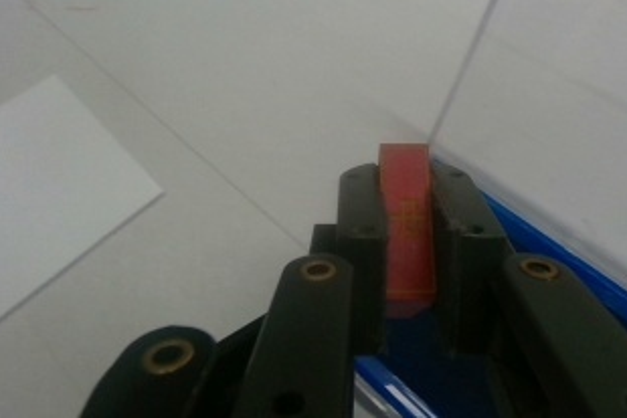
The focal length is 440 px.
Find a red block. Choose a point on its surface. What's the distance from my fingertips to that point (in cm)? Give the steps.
Where the fingertips would meet: pixel (396, 200), depth ≈ 11.2 cm
Red block: pixel (405, 160), depth ≈ 10.2 cm
Ahead = object depth − fingertip depth = 10.2 − 11.2 = -1.0 cm
Right of the fingertips ≈ 0.1 cm
Down from the fingertips ≈ -1.0 cm
Straight-line distance = √(ahead² + right² + down²) = √((-1.0)² + 0.1² + (-1.0)²) = 1.4 cm
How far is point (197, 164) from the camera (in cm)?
20.3
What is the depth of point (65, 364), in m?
0.160
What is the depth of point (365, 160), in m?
0.202
